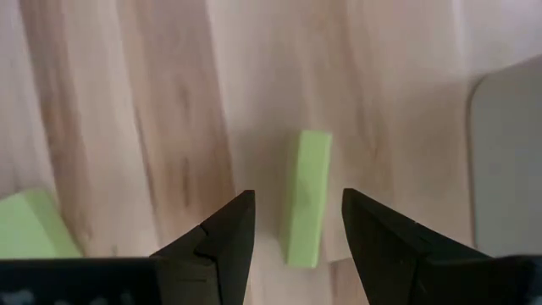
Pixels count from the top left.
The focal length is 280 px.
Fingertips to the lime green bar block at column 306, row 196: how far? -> The distance separating the lime green bar block at column 306, row 196 from the fingertips is 1.3cm.
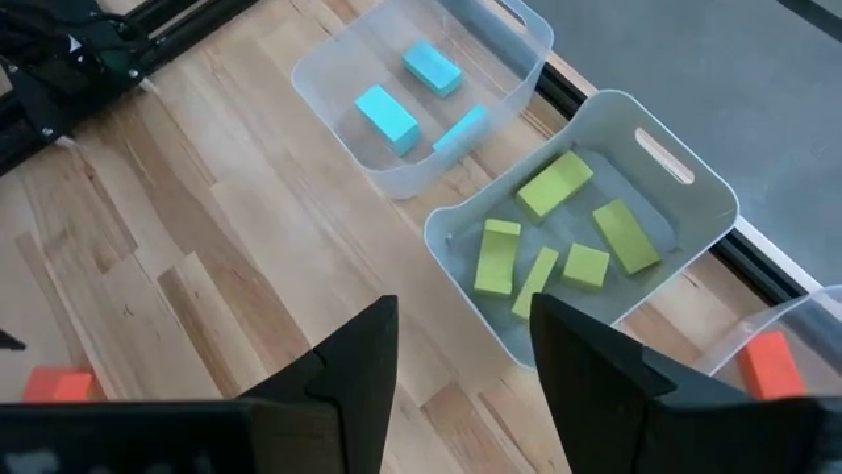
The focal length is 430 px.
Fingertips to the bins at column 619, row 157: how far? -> The distance separating the bins at column 619, row 157 from the fingertips is 32.0cm.
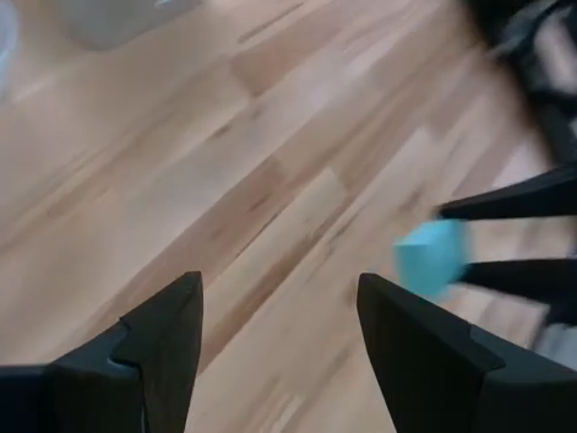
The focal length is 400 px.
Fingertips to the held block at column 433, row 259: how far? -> The distance separating the held block at column 433, row 259 from the fingertips is 10.8cm.
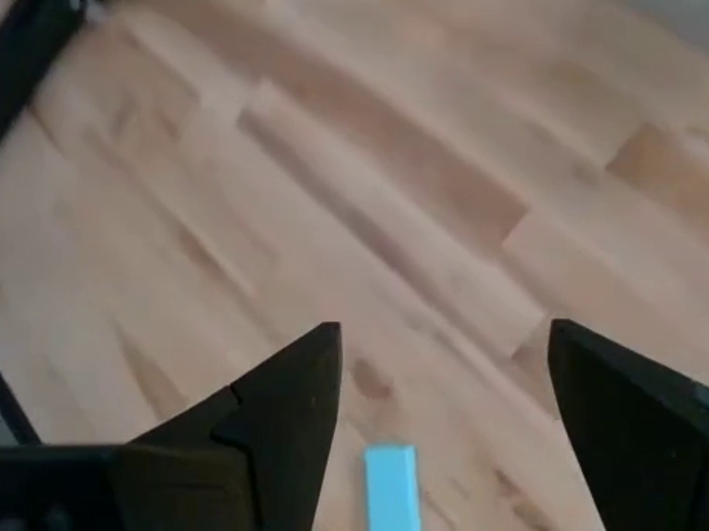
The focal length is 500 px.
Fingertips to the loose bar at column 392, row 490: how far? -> The distance separating the loose bar at column 392, row 490 from the fingertips is 23.5cm.
